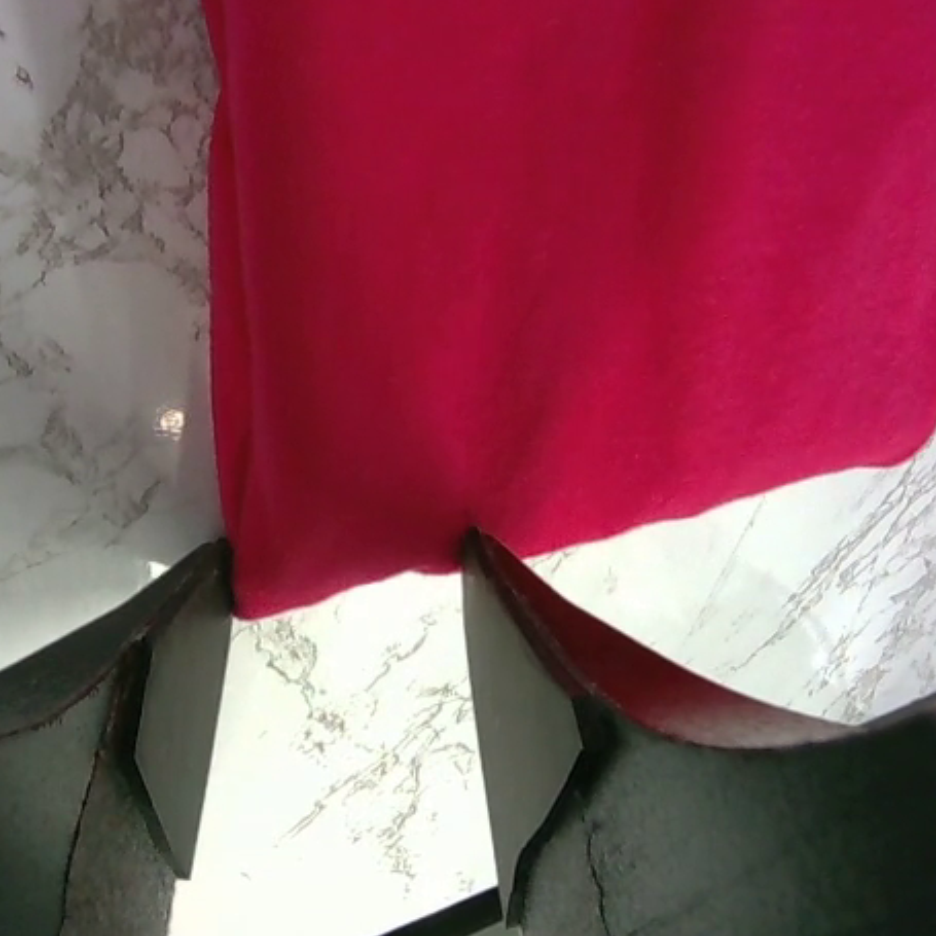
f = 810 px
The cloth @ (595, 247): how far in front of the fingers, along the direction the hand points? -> Approximately 2.8 cm
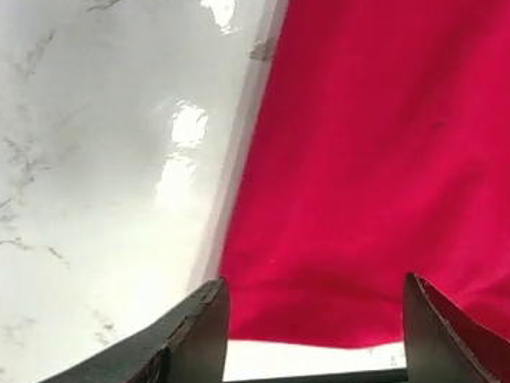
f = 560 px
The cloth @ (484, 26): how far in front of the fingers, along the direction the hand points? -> Approximately 8.6 cm
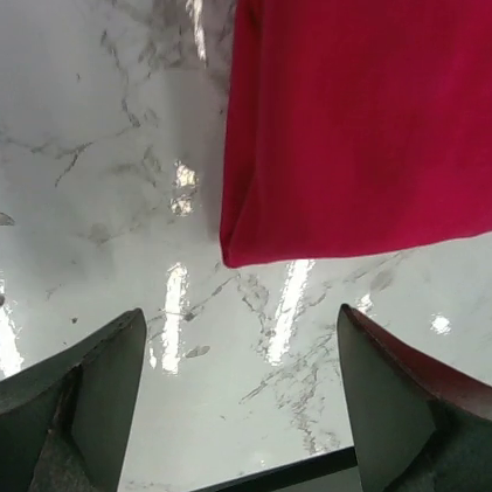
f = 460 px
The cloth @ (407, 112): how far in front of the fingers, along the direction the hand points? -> Approximately 3.6 cm
